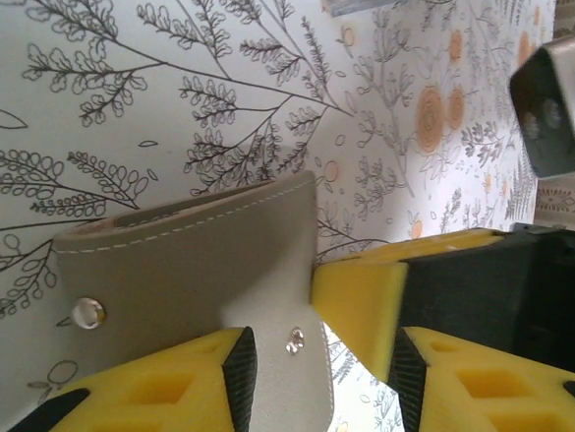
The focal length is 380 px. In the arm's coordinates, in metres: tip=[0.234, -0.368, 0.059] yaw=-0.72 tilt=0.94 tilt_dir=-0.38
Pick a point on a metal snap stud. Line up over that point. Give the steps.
Metal snap stud: at (88, 314)
Where the gripper would land: (253, 315)
Gap right in the picture ~ -0.041 m
Gap up in the picture ~ 0.015 m
Picture right, in the arm's axes = (cos(yaw), sin(yaw)) = (cos(-0.72), sin(-0.72)) = (0.752, -0.659)
Picture up, in the arm's axes = (-sin(yaw), cos(yaw)) = (0.659, 0.752)
Move = gap right * picture right + gap up * picture up = -0.041 * (0.752, -0.659) + 0.015 * (0.659, 0.752) = (-0.021, 0.038) m
New position = tip + move = (0.234, -0.368) + (-0.021, 0.038) = (0.213, -0.330) m
Length of the move = sqrt((-0.021)**2 + 0.038**2) = 0.043 m
Lined up already (within 0.02 m)? 0.043 >= 0.02, so no
